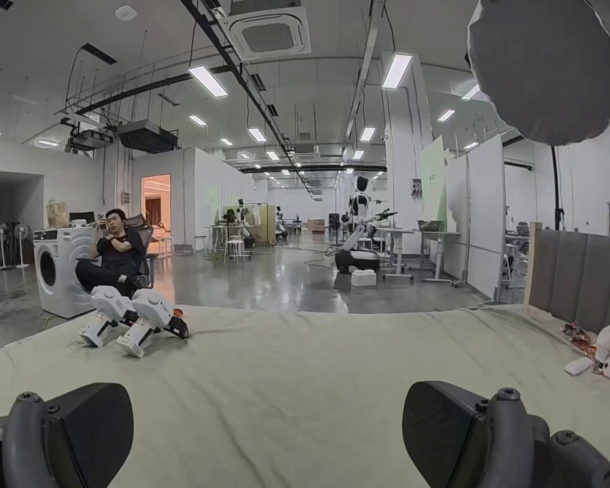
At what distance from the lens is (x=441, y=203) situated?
3.629m

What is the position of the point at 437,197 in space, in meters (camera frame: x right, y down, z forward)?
(2.036, -0.707, 3.758)

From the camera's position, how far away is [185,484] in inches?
9.45

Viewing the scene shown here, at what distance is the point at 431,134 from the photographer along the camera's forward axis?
18.219ft

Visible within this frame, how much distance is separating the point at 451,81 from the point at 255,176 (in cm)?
596.3

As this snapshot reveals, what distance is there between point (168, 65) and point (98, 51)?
5.322ft

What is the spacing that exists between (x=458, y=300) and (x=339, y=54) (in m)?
5.497

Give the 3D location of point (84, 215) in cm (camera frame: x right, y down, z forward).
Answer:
(-569.0, -84.0, 534.1)

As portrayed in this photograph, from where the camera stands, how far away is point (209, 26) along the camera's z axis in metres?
2.699

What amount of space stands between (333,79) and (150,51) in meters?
4.248

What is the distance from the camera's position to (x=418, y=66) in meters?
5.280

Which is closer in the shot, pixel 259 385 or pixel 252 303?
pixel 259 385

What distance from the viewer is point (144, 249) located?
2060mm

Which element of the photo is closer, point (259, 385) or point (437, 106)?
point (259, 385)

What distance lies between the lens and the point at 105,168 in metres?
5.880

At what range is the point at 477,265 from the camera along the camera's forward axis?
2928mm

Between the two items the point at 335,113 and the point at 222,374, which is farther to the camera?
the point at 335,113

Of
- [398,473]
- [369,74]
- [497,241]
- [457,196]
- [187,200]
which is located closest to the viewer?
[398,473]

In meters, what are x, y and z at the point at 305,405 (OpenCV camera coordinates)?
(0.009, 0.318, 0.466)

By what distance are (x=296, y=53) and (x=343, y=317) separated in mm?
3715

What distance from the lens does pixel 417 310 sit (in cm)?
249.5

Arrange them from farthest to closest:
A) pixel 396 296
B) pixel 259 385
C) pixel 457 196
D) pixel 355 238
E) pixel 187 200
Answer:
1. pixel 187 200
2. pixel 355 238
3. pixel 457 196
4. pixel 396 296
5. pixel 259 385

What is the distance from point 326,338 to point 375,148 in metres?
7.271
